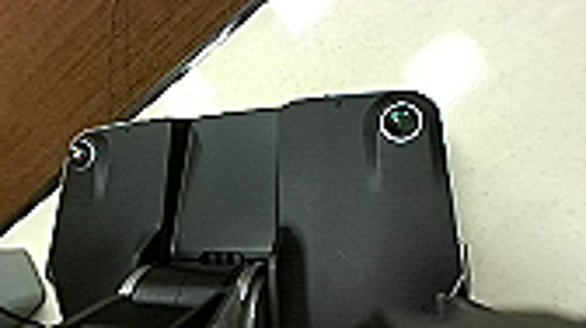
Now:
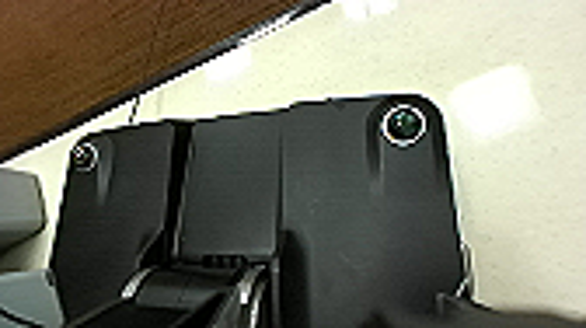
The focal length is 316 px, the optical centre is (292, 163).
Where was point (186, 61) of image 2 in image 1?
[146, 95]
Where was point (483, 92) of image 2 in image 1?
[423, 42]
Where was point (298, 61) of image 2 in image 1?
[250, 64]
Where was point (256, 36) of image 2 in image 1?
[205, 54]
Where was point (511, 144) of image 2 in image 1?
[463, 80]
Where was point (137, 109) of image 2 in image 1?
hidden
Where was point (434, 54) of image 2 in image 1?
[370, 22]
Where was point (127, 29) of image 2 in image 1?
[82, 83]
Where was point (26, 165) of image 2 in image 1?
[13, 243]
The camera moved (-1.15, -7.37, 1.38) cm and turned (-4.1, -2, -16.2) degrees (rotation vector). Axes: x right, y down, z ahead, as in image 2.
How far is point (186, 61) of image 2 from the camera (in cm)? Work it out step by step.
In image 1: (146, 95)
Lens distortion: small
Without the rotation = (146, 95) rotated by (4.1, 2, 16.2) degrees = (184, 35)
Shift in y = 35 - 61 = -26 px
Pixels from centre = 35 - 163 = -128 px
Depth = (focal length * move down - pixels from centre * move ahead) / shift = (316 * (-7.37) - (-128) * 1.38) / (-26) = (-2328.92 - (-176.64)) / (-26) = -2152.28 / (-26) = 82.8 cm
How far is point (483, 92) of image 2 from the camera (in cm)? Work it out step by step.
In image 1: (423, 42)
Lens distortion: small
Without the rotation = (423, 42) rotated by (4.1, 2, 16.2) degrees = (473, 59)
Shift in y = 59 - 92 = -33 px
Pixels from centre = 59 - 163 = -104 px
Depth = (focal length * move down - pixels from centre * move ahead) / shift = (316 * (-7.37) - (-104) * 1.38) / (-33) = (-2328.92 - (-143.52)) / (-33) = -2185.4 / (-33) = 66.2 cm
